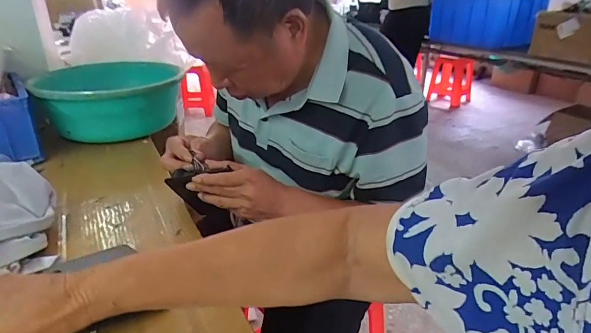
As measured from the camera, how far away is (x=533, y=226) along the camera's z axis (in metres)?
0.220

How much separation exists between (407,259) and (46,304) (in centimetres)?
25.8

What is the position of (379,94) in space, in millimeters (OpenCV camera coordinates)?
(126, -109, 590)

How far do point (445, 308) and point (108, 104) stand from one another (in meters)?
0.877

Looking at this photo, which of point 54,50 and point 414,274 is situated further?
point 54,50

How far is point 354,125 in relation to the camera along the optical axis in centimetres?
61.3

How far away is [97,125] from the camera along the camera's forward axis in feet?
3.108

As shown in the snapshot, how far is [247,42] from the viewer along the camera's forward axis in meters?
0.537

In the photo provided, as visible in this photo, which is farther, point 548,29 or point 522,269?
point 548,29

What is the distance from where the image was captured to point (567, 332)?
211 mm

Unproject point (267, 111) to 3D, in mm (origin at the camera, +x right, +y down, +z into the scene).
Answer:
(-49, -97, 688)

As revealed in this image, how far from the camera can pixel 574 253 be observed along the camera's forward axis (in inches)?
7.98

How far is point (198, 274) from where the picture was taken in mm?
323

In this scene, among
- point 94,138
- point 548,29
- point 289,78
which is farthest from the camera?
point 548,29

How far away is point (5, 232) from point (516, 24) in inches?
107.13

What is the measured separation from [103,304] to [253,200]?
32.8cm

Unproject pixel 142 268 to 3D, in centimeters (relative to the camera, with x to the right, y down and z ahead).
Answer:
(-11.9, 7.9, 30.4)

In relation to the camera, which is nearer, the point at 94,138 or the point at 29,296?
the point at 29,296

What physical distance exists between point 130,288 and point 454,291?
0.784 ft

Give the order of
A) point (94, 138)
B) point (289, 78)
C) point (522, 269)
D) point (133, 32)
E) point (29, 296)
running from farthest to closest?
point (133, 32), point (94, 138), point (289, 78), point (29, 296), point (522, 269)

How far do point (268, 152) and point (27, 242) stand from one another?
0.402m

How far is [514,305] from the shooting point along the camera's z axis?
0.241 meters

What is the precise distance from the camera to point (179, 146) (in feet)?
2.192
